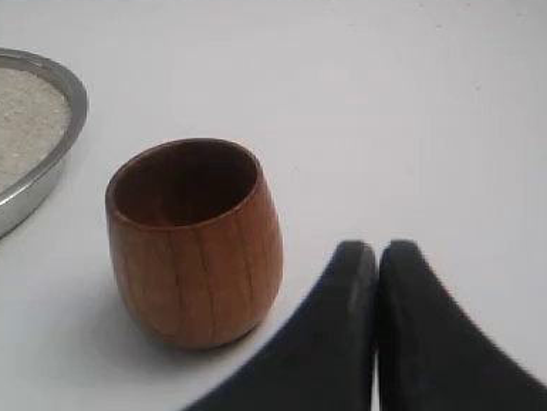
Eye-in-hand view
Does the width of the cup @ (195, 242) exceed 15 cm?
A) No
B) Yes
A
